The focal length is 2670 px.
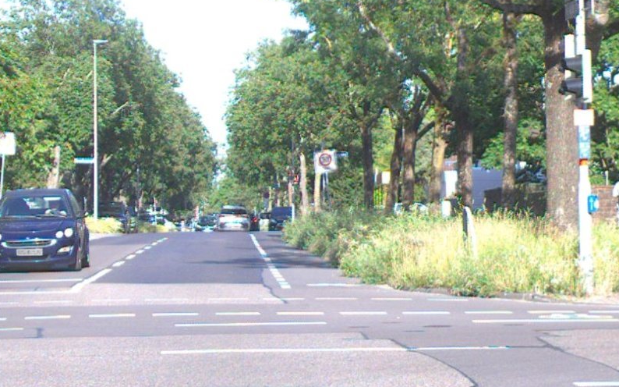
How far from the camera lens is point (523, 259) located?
3391 centimetres

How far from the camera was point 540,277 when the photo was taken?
109ft

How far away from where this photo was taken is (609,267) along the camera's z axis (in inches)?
1296

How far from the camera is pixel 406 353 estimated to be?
72.8ft

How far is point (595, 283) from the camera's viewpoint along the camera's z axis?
32929 millimetres
